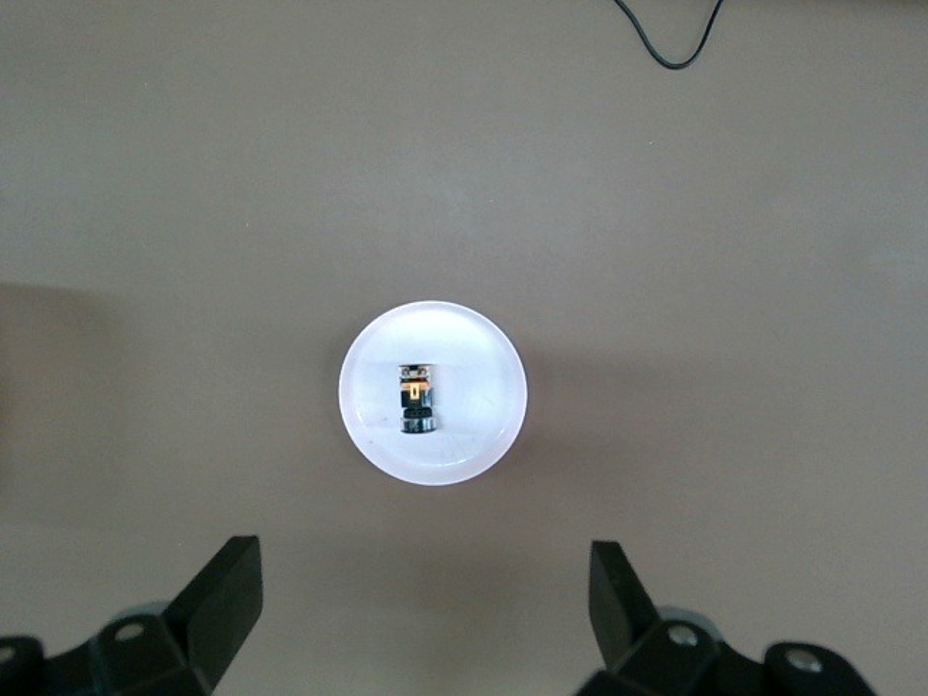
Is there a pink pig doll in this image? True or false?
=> False.
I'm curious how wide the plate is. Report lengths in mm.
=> 188
